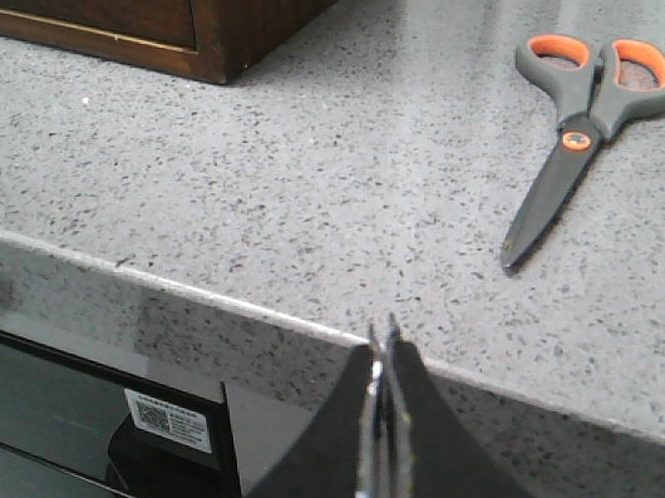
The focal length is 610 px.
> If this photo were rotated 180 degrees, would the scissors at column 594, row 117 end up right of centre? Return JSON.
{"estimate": "no"}
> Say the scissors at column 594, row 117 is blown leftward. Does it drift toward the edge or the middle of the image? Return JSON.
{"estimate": "the middle"}
